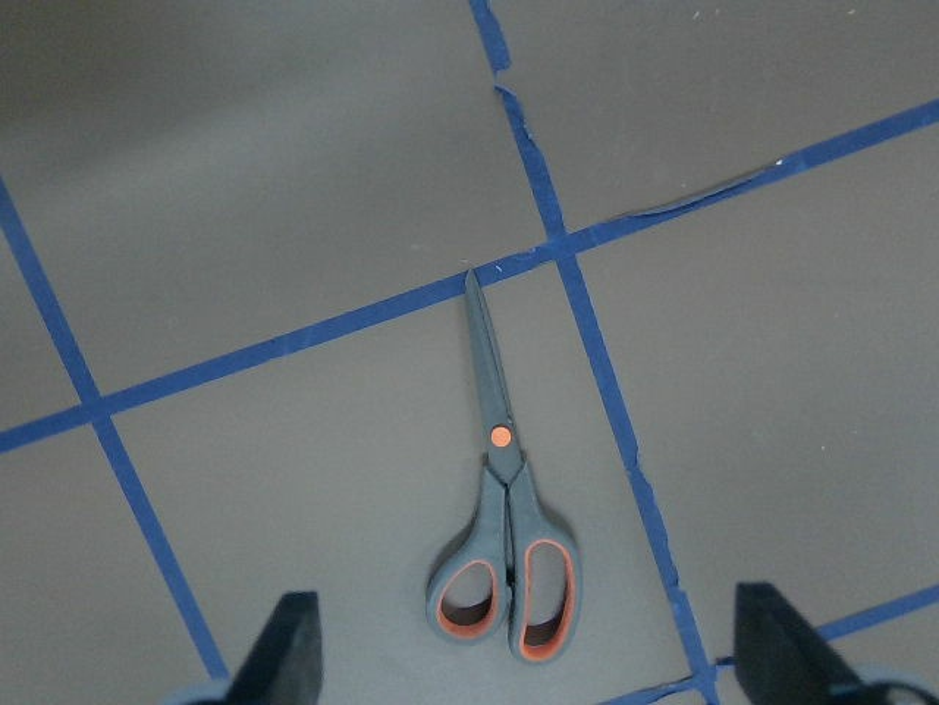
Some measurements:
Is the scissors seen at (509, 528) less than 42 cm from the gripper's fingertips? yes
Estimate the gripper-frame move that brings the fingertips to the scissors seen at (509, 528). right: 0.5 cm / down: 4.7 cm / forward: 17.7 cm
